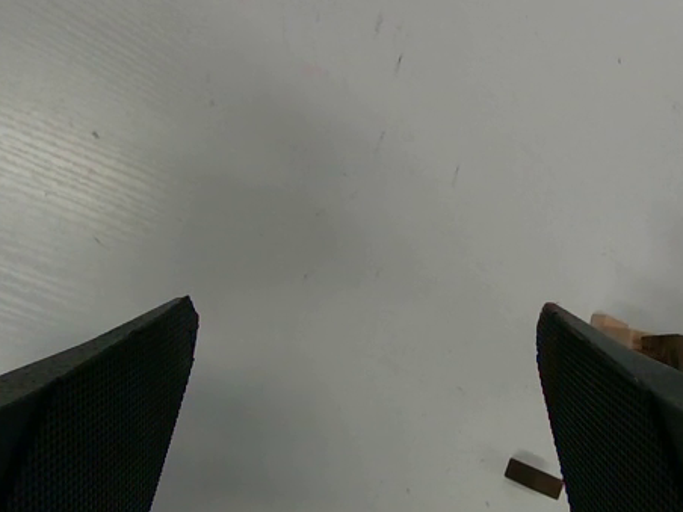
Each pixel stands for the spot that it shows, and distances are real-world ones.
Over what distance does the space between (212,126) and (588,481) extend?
28.9 centimetres

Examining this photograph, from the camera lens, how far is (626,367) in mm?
96

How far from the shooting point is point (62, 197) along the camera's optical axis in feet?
1.023

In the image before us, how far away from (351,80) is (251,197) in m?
0.102

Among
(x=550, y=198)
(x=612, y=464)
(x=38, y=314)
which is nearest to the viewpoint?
(x=612, y=464)

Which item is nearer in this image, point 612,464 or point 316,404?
point 612,464

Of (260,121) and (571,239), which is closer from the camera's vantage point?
(260,121)

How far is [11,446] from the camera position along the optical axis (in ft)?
0.268

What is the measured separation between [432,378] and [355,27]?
0.789ft

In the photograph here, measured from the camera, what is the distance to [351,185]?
0.380 m

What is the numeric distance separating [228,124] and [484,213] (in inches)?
7.55

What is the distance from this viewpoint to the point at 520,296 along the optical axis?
0.440 m

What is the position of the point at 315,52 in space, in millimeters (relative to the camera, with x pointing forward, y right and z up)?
(370, -16, 128)

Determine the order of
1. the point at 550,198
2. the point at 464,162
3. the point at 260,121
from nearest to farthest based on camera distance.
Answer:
the point at 260,121
the point at 464,162
the point at 550,198

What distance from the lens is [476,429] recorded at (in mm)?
423

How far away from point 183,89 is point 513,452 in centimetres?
33.9

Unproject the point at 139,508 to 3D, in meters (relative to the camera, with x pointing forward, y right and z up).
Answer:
(0.123, -0.040, -0.051)

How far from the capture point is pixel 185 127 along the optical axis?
33.7cm

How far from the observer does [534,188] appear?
446mm

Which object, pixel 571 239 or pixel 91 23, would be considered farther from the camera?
pixel 571 239

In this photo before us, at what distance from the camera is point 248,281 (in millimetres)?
352

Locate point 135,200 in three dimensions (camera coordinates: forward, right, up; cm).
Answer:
(32.6, -11.1, 3.0)

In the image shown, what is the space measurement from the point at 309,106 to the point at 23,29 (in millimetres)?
155
